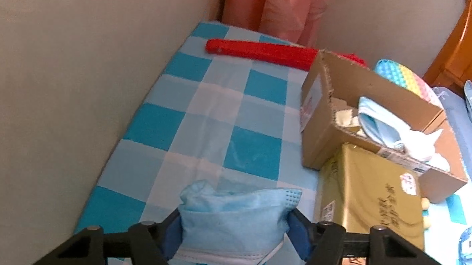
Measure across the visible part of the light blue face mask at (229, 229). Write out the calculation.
Physical span ≈ 5.4 cm
Opposite edges: (182, 225), (283, 235)
Span in pixels = sqrt((283 - 182)^2 + (235 - 225)^2) = 101 px
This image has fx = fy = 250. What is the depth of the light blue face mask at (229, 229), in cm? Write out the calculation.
Depth = focal length * physical span / span in pixels = 250 * 5.4 / 101 = 13.4 cm
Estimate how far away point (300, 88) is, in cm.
33.8
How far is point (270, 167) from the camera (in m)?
0.250
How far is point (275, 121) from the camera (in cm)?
28.8
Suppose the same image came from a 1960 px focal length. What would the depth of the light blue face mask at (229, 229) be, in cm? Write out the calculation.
Depth = focal length * physical span / span in pixels = 1960 * 5.4 / 101 = 104.8 cm
